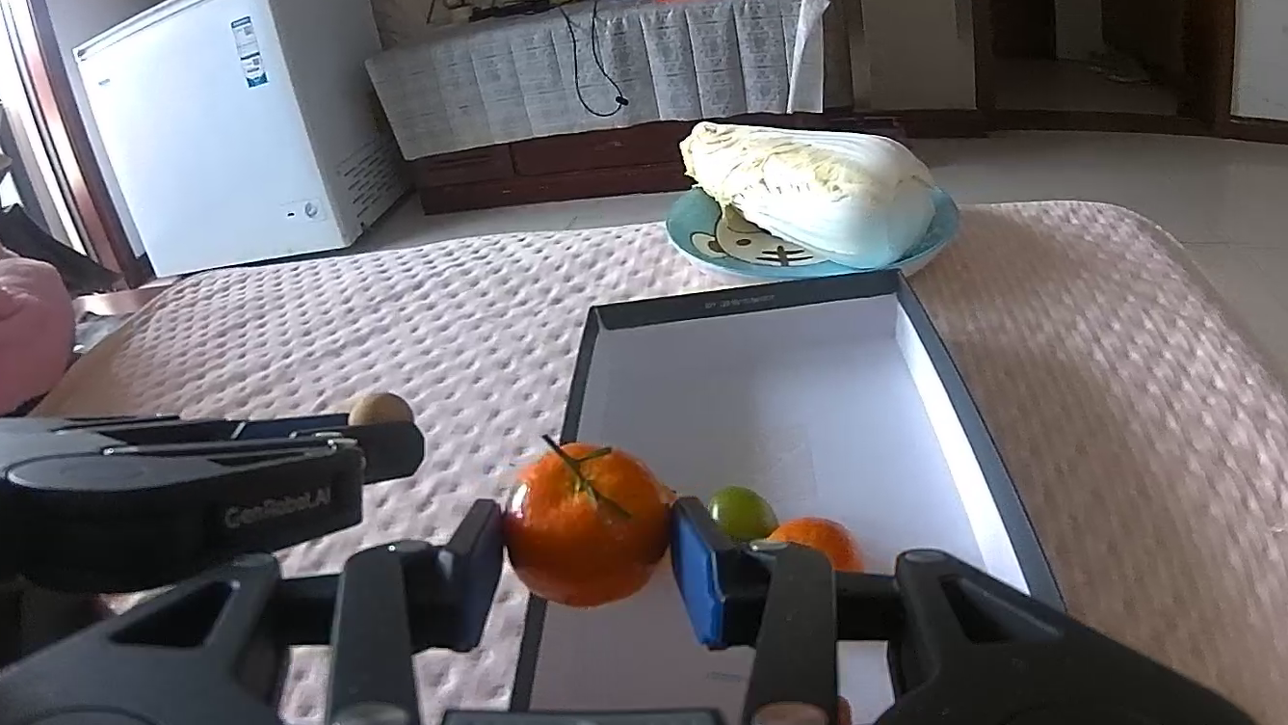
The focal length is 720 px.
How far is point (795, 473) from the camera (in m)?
0.310
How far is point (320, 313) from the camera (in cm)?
56.2
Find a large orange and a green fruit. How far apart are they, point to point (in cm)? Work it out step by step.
Large orange: pixel (584, 523), depth ~ 12.9 cm
Green fruit: pixel (740, 511), depth ~ 26.8 cm
Offset across the image ~ 6.9 cm
Depth offset = 26.8 - 12.9 = 13.9 cm
Total distance = sqrt(offset across the image**2 + depth offset**2) = sqrt(6.9**2 + 13.9**2) = 15.5 cm
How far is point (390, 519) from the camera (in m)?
0.343
